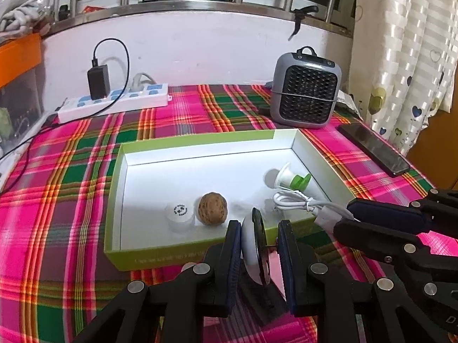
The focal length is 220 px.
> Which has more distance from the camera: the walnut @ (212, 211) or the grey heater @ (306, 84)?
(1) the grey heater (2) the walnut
(1)
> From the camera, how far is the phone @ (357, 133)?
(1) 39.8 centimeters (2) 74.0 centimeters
(1)
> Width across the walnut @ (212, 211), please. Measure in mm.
26 millimeters.
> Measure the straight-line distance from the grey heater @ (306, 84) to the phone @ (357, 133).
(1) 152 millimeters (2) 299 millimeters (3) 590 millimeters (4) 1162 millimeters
(1)
